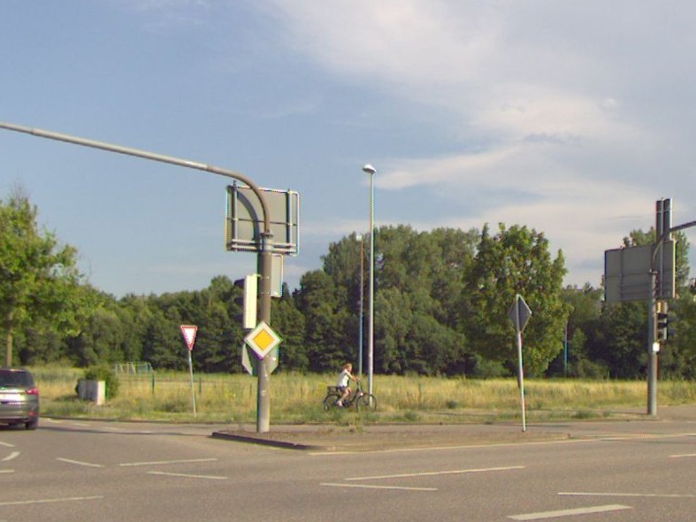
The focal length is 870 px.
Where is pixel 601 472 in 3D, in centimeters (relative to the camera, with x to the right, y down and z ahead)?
(314, 249, 1042)

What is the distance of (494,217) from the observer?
4461cm

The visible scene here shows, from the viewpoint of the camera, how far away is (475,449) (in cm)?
1354

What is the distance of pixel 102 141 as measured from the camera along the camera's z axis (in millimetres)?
17963

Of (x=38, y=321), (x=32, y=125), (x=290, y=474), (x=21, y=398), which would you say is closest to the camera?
(x=290, y=474)

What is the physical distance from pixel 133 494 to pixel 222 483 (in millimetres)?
1138

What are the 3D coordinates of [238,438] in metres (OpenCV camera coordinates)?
(-2.07, 3.24, 16.46)

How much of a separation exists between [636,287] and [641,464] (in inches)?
659

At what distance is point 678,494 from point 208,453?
7337mm

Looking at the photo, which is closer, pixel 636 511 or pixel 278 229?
pixel 636 511

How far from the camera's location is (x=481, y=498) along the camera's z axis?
8483mm

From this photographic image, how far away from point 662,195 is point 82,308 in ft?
85.5

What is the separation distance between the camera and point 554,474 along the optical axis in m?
10.4

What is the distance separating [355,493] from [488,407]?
1677cm

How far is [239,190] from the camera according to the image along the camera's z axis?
1950 cm

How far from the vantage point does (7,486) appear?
9.94m

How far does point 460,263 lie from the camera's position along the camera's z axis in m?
43.3

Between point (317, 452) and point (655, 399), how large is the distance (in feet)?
57.4

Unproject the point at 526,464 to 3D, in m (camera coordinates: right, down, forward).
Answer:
(2.40, 2.62, 11.38)

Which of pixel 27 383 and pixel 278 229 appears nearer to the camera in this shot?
pixel 278 229

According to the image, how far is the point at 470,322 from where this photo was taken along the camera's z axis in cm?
4344

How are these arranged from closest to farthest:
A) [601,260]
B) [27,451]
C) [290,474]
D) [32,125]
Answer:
[290,474] → [27,451] → [32,125] → [601,260]

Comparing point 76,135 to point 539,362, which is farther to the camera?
point 539,362
